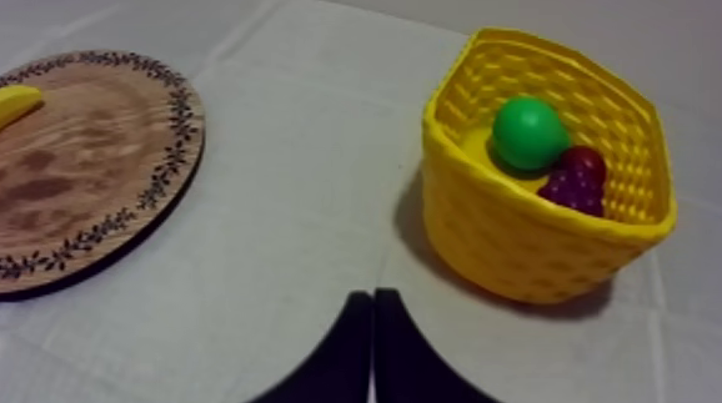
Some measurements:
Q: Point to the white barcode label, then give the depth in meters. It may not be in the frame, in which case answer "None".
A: None
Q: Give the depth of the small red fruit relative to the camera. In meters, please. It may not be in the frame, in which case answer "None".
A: About 0.392 meters.
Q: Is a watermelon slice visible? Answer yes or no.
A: No.
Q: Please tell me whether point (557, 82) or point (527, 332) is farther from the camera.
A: Point (557, 82).
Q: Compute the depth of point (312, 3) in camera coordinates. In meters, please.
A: About 0.609 meters.
